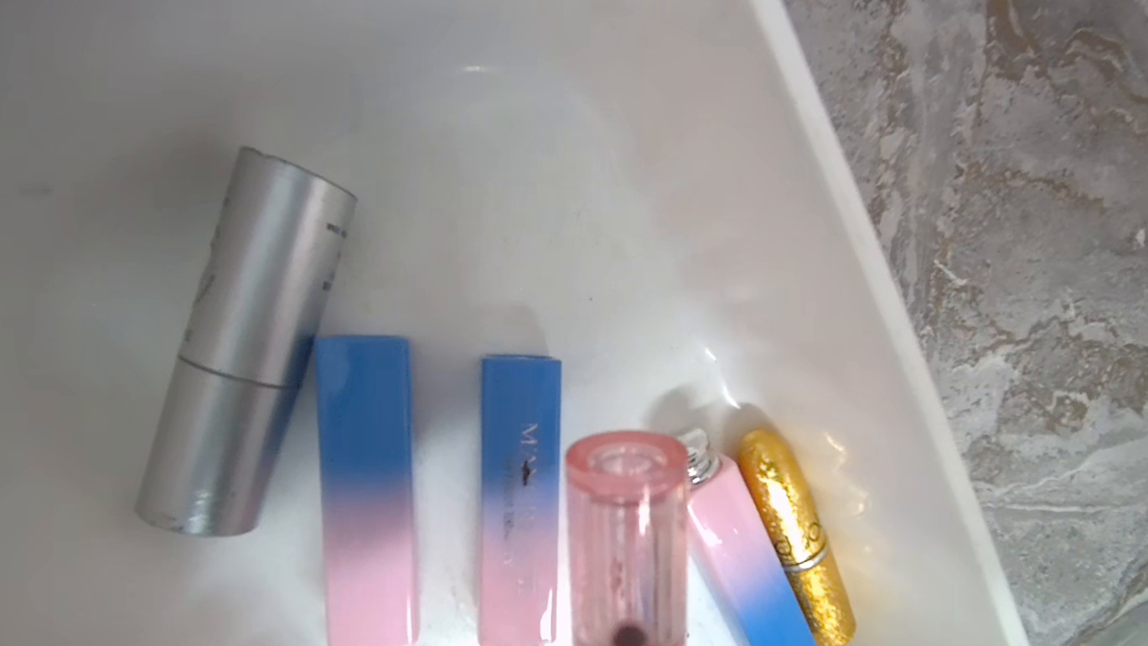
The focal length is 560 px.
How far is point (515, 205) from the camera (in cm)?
14.3
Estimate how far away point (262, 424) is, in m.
0.117
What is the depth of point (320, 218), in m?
0.117
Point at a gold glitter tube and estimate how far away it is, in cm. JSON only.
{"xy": [770, 467], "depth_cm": 16.4}
